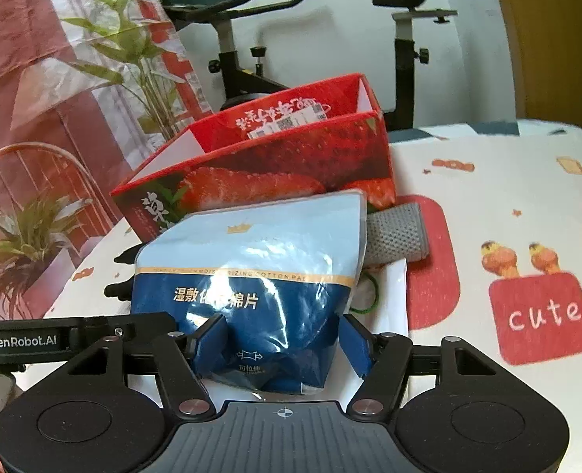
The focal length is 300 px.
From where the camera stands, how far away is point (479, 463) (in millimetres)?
35

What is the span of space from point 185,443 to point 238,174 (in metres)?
0.230

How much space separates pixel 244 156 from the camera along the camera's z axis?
0.241 meters

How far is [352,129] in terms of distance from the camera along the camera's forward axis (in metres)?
0.210

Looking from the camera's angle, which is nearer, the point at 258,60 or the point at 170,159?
the point at 170,159

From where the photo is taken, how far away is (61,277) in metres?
0.441

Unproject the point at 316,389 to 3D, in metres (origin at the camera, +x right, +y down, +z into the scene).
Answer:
(0.014, 0.082, 0.142)

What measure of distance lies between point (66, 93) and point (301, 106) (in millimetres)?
501

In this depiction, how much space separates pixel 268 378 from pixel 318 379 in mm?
27

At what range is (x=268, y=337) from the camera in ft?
0.477

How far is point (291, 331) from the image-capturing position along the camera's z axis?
14.4 cm

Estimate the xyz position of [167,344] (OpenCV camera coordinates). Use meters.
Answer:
(-0.042, 0.037, 0.089)

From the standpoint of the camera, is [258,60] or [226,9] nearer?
[226,9]

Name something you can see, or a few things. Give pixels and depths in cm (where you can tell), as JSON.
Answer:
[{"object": "exercise bike", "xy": [406, 54], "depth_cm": 69.7}, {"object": "grey mesh cloth", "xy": [395, 238]}]

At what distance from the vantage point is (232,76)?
89.4 centimetres

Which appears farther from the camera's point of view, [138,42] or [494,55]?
[138,42]

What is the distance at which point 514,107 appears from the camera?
497 mm

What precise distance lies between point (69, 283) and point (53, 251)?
7.1cm
